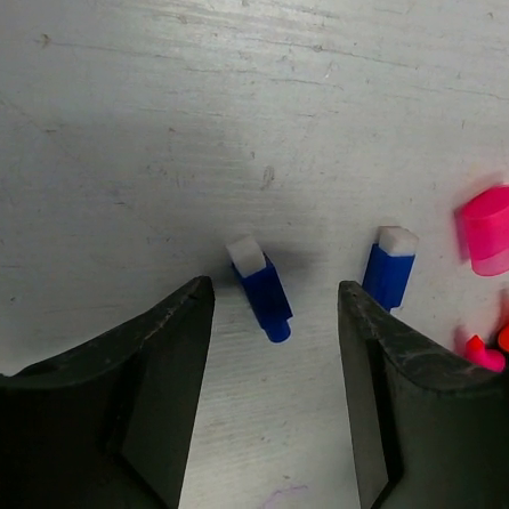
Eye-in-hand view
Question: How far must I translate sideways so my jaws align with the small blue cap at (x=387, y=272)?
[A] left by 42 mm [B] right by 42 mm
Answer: B

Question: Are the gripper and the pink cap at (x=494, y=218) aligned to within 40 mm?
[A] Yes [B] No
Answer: B

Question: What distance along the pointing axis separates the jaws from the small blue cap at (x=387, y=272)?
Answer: 15 mm.

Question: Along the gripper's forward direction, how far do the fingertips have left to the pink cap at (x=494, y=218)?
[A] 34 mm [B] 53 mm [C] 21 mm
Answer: A

